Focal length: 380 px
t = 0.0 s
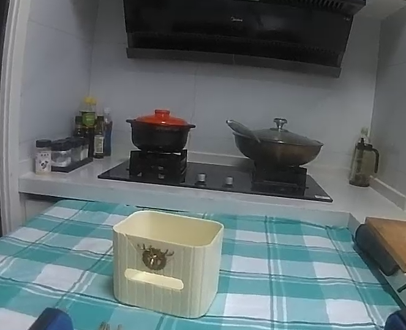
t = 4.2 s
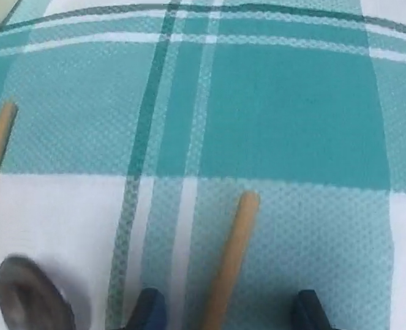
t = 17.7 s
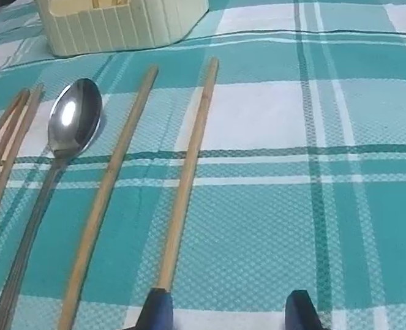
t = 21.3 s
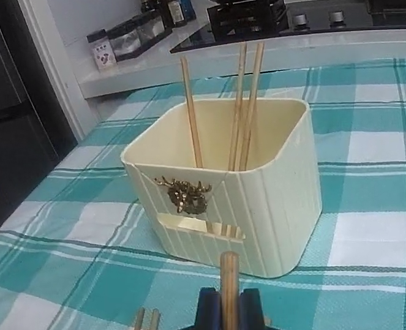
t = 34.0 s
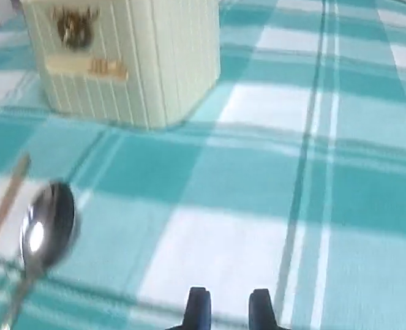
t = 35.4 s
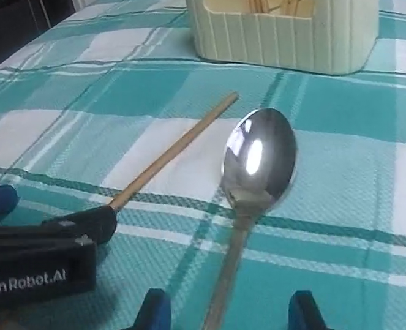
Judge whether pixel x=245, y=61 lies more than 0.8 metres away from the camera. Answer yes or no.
no
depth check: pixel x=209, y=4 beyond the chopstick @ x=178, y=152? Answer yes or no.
yes
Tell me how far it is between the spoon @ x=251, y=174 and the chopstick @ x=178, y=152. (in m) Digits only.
0.06
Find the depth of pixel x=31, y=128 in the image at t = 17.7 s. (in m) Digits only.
0.27
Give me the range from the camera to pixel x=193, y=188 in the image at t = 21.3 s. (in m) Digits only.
0.30
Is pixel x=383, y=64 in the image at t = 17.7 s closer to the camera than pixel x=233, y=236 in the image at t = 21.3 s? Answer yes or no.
yes
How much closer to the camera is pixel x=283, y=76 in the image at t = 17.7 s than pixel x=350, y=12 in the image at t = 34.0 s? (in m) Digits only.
0.29
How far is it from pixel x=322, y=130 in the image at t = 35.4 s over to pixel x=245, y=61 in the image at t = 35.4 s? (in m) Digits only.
0.12
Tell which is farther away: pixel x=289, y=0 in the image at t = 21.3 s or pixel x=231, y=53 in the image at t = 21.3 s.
pixel x=289, y=0 in the image at t = 21.3 s
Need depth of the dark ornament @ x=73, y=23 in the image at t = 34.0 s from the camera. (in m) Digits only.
0.27
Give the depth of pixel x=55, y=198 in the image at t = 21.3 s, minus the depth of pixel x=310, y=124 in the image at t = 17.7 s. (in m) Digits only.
0.37
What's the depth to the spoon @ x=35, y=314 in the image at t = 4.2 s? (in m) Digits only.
0.10
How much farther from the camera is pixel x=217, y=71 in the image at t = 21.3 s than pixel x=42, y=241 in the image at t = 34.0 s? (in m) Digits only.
0.59
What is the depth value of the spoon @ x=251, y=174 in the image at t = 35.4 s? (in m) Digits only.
0.19
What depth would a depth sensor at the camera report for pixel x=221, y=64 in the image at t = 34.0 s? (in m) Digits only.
0.41
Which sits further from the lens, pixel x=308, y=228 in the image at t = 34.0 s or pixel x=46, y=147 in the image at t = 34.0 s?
pixel x=46, y=147 in the image at t = 34.0 s
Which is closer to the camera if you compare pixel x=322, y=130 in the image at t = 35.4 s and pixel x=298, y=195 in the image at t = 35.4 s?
pixel x=298, y=195 in the image at t = 35.4 s
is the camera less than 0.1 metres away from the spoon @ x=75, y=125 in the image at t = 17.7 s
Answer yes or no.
no
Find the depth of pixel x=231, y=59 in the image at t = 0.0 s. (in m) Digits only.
1.51
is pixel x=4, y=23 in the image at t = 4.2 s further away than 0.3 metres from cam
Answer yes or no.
no
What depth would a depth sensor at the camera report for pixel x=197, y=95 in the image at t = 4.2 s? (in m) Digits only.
0.15
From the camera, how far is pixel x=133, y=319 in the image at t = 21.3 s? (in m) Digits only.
0.34
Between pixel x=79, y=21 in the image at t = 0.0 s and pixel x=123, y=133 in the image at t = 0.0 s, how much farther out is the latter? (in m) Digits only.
0.24
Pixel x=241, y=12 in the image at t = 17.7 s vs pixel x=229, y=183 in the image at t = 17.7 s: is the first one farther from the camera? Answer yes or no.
yes
